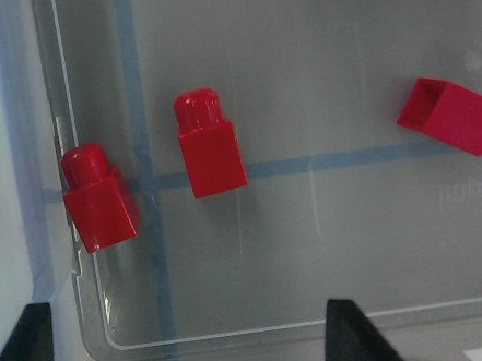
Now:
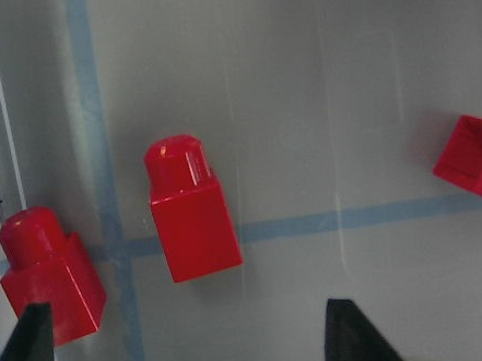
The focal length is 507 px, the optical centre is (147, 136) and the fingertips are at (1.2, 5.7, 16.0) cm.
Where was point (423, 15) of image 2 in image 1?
[387, 2]
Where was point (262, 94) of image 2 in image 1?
[263, 60]
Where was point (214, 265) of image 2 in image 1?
[226, 185]
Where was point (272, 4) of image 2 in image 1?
out of view
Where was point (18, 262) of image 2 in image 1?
[75, 183]
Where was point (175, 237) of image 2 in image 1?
[197, 162]
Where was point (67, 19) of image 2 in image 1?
out of view
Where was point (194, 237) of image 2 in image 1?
[211, 162]
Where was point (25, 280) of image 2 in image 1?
[81, 196]
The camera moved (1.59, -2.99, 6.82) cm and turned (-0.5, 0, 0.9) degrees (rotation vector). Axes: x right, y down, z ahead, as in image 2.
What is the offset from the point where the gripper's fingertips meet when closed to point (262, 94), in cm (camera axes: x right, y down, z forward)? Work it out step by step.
Match in image 1: (263, 60)
Lens distortion: small
Without the rotation = (263, 60) rotated by (0.5, 0, -0.9) degrees = (262, 54)
Shift in y = 54 - 94 = -40 px
Pixels from centre = 54 - 136 = -82 px
Depth = (focal length * move down - pixels from centre * move ahead) / shift = (507 * (-2.99) - (-82) * 6.82) / (-40) = (-1515.93 - (-559.24)) / (-40) = -956.69 / (-40) = 23.9 cm
Right of the camera = (x - centre x) * depth / focal length = (262 - 147) * 23.9 / 507 = 5.4 cm
Down from the camera = (y - centre y) * depth / focal length = (94 - 136) * 23.9 / 507 = -2.0 cm
Offset = (right, down, depth) - fingertips = (5.4, -2.0, 23.9) - (1.2, 5.7, 16.0) = (4.2, -7.7, 7.9) cm
Between the fingers? no
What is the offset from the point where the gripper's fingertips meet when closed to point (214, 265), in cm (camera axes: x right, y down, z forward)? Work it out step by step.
Match in image 1: (226, 185)
Lens distortion: small
Without the rotation = (226, 185) rotated by (0.5, 0, -0.9) degrees = (227, 179)
Shift in y = 179 - 265 = -86 px
Pixels from centre = 179 - 136 = 43 px
Depth = (focal length * move down - pixels from centre * move ahead) / shift = (507 * (-2.99) - 43 * 6.82) / (-86) = (-1515.93 - 293.26) / (-86) = -1809.19 / (-86) = 21.0 cm
Right of the camera = (x - centre x) * depth / focal length = (214 - 147) * 21.0 / 507 = 2.8 cm
Down from the camera = (y - centre y) * depth / focal length = (265 - 136) * 21.0 / 507 = 5.3 cm
Offset = (right, down, depth) - fingertips = (2.8, 5.3, 21.0) - (1.2, 5.7, 16.0) = (1.6, -0.4, 5.0) cm
Between the fingers? no
